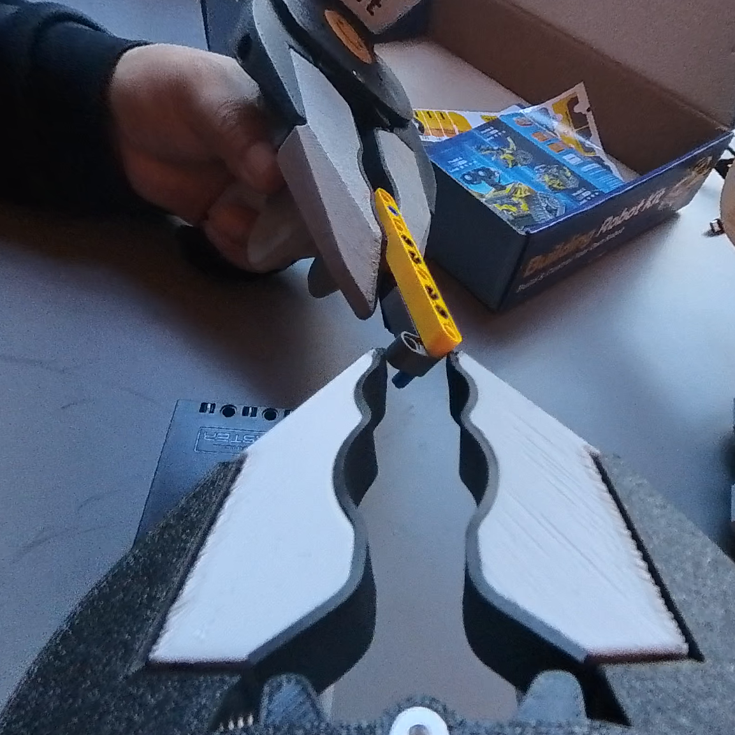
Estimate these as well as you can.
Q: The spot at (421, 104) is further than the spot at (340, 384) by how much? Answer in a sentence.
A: Measured from the camera, the spot at (421, 104) sits behind the spot at (340, 384) by 32.7 cm.
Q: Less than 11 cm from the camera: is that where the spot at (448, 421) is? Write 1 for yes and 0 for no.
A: 0
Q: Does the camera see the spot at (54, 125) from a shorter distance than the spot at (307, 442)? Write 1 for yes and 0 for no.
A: 0
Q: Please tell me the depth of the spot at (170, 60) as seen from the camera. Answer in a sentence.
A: The distance from the camera to the spot at (170, 60) comes out to 24.2 cm.
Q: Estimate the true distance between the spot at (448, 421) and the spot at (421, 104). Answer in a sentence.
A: A straight line from the spot at (448, 421) to the spot at (421, 104) would be 31.5 cm long.
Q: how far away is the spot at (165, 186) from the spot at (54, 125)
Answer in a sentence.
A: The direct distance between the spot at (54, 125) and the spot at (165, 186) works out to 5.4 cm.
